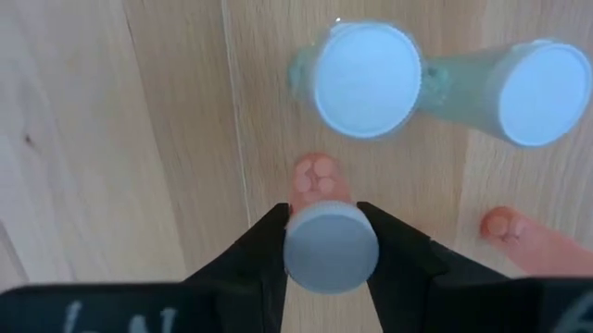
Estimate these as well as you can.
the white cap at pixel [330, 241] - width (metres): 0.024
